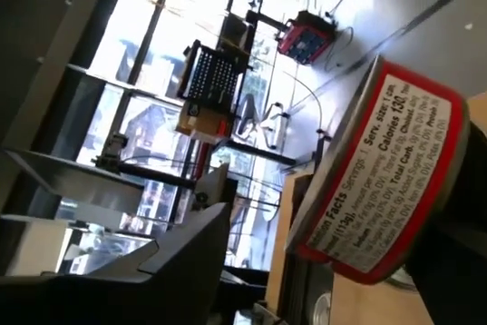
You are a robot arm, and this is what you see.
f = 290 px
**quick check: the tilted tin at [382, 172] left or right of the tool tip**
right

